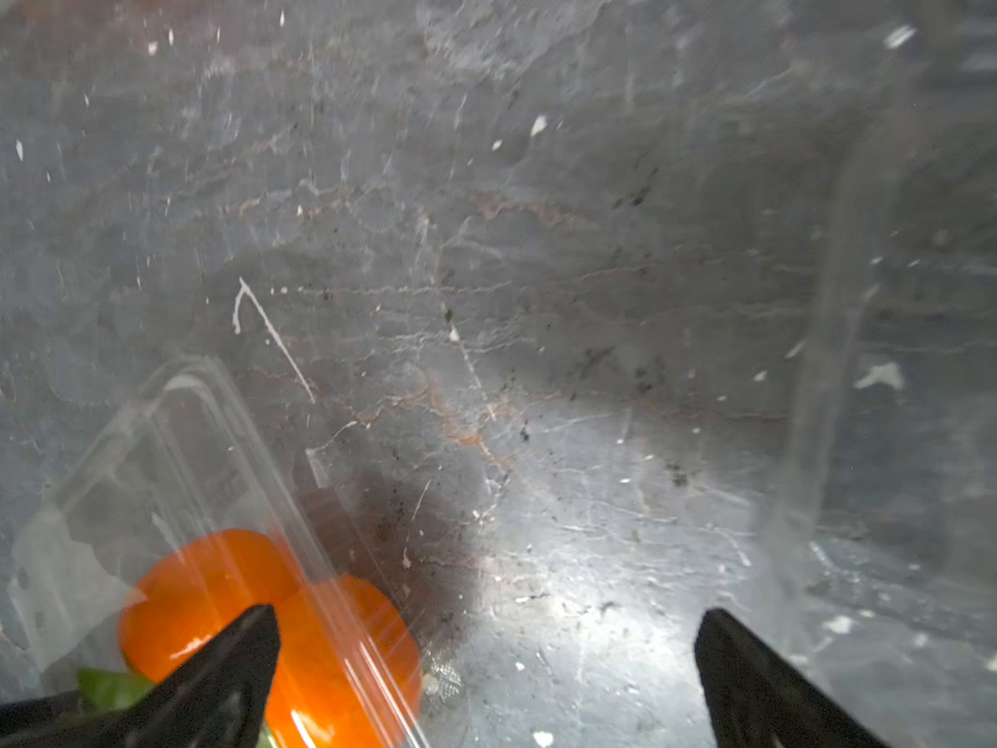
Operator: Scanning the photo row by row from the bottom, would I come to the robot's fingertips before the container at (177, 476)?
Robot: yes
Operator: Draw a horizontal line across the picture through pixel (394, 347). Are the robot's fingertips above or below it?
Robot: below
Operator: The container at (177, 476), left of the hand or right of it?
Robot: left
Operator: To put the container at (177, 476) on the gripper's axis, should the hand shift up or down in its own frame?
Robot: down
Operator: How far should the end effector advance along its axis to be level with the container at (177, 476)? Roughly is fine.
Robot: 118 millimeters
